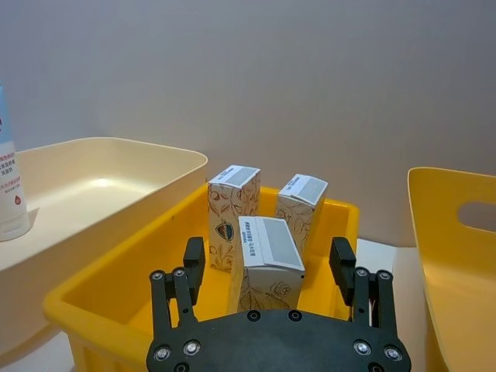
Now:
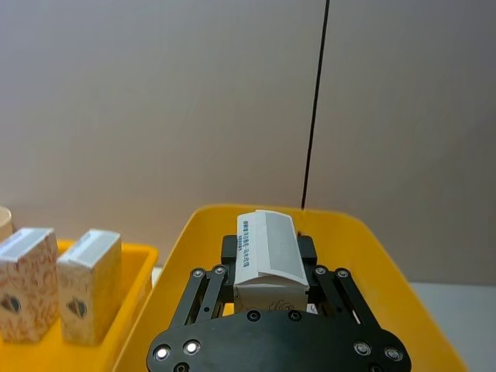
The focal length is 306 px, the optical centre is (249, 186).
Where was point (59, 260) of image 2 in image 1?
[279, 194]
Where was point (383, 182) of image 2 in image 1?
out of view
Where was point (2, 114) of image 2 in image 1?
[215, 62]
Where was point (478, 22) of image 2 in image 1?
out of view
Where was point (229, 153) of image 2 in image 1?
[451, 109]
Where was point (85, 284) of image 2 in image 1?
[303, 222]
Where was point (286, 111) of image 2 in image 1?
out of view
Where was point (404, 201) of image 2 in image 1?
out of view
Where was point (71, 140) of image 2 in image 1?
[272, 89]
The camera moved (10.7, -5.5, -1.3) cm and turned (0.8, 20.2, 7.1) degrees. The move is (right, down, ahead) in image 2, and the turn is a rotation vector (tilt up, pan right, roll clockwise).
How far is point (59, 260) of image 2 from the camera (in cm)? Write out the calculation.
Match in image 1: (279, 194)
Lens distortion: small
With the camera's turn undone = (279, 194) rotated by (-0.8, -20.2, -7.1) degrees = (171, 202)
Parallax in x = 171 − 59 = 112 px
Pixels from centre = 171 − 249 = -78 px
Depth = (focal length × move right − pixels from centre × move ahead) / parallax = (306 × 10.7 − (-78) × (-1.3)) / 112 = (3274.2 − 101.4) / 112 = 3172.8 / 112 = 28.3 cm
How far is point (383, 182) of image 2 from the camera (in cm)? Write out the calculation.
Match in image 1: out of view, so can't triangulate
Depth ≈ 40.0 cm
